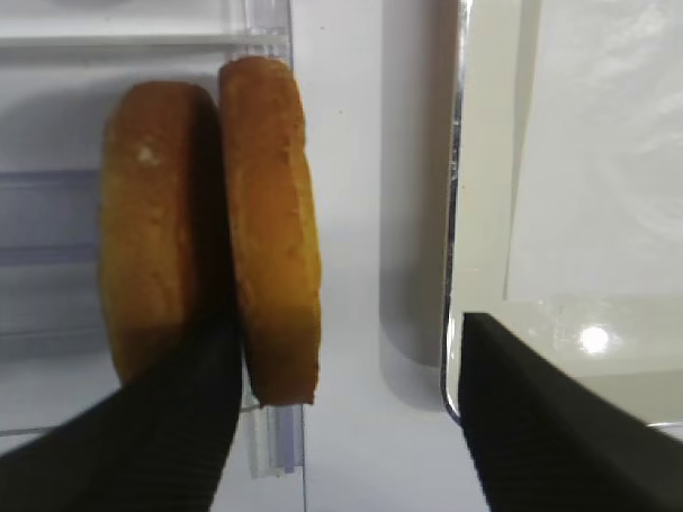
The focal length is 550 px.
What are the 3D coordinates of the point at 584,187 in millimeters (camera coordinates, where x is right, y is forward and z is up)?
(99, 222, 28)

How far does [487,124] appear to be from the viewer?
20.9cm

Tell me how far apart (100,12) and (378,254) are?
13.4 centimetres

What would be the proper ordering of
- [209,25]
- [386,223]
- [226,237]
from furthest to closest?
[386,223]
[209,25]
[226,237]

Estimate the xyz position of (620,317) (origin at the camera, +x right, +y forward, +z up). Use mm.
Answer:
(124, 246, -27)

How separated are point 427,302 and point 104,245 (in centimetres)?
15.0

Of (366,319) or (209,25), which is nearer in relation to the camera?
(209,25)

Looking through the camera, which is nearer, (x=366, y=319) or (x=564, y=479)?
(x=564, y=479)

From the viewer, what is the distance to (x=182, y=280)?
0.384 feet

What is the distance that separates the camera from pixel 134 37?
0.19 metres

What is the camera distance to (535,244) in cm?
23.0

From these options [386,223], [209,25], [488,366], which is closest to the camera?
[488,366]

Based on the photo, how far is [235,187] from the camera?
0.12 metres

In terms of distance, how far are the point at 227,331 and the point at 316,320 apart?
22 millimetres

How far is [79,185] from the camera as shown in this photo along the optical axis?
0.21m

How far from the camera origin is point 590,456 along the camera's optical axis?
0.07 m

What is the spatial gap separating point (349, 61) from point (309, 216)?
0.337ft

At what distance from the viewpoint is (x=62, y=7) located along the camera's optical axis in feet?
0.61

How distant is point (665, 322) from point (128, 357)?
0.23 meters

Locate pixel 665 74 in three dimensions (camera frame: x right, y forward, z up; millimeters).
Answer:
(125, 209, 70)

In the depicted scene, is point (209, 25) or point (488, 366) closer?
point (488, 366)

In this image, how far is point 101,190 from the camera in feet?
0.39

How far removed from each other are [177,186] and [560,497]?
90mm
